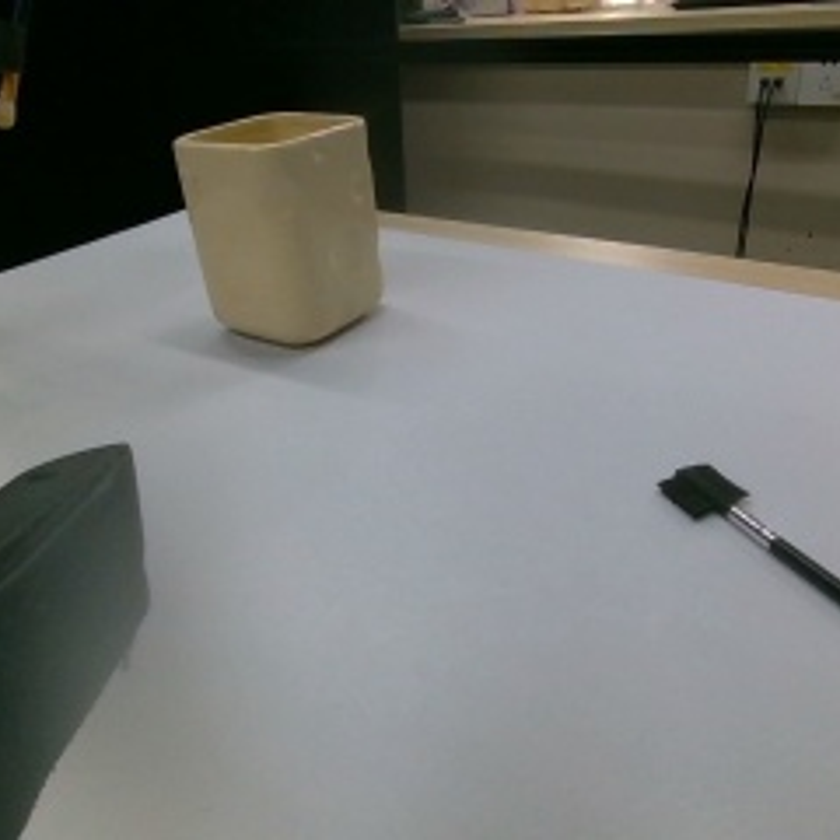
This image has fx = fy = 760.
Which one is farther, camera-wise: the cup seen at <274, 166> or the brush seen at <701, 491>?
the cup
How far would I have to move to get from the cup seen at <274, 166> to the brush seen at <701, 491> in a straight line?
~247mm
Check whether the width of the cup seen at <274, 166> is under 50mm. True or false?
false
